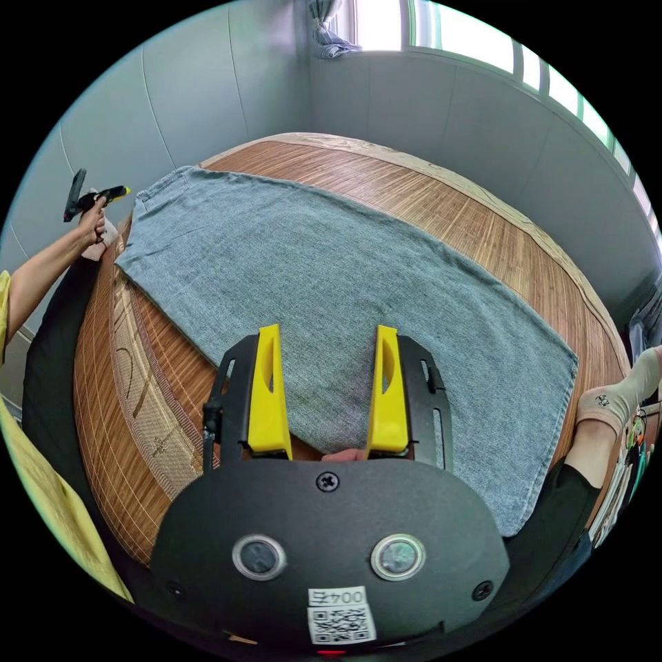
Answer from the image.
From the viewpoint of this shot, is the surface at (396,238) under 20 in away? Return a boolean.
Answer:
True
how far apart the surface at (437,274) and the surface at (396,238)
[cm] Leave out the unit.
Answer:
6.3
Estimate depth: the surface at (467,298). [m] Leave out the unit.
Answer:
0.157
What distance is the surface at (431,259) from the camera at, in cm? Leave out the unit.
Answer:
18.0
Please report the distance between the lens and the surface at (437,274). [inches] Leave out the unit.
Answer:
6.7
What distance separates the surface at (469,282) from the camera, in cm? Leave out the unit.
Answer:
16.7
